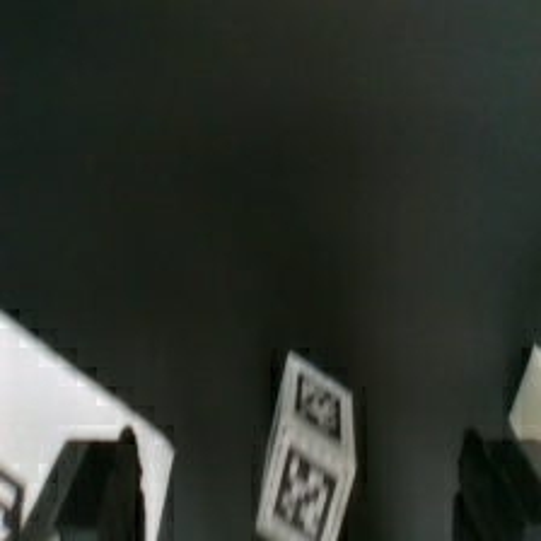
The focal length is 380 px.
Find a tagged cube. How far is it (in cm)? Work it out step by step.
Position in the image: (310, 448)
Endpoints: (270, 443), (353, 457)
Apparent span = sqrt((353 - 270)**2 + (457 - 443)**2) = 84 px
Real span ~ 3.2 cm
Depth = focal length * real span / apparent span = 380 * 3.2 / 84 = 14.5 cm
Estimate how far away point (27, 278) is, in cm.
18.7
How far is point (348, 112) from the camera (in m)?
0.154
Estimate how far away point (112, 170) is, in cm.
17.2
